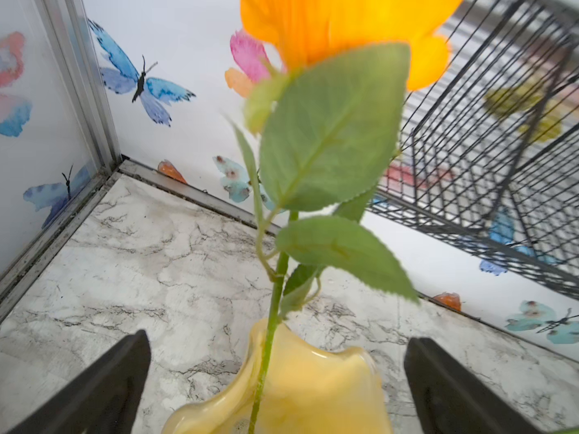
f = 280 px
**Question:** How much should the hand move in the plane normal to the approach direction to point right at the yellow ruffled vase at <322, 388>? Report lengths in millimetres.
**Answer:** The gripper should go 31 millimetres to the right and 102 millimetres down.

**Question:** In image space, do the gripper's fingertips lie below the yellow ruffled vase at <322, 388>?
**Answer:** No.

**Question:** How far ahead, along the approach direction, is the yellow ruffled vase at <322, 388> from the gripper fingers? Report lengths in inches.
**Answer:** I'd say 1.8 inches.

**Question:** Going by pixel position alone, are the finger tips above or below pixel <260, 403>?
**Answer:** The finger tips appear above pixel <260, 403> in the picture.

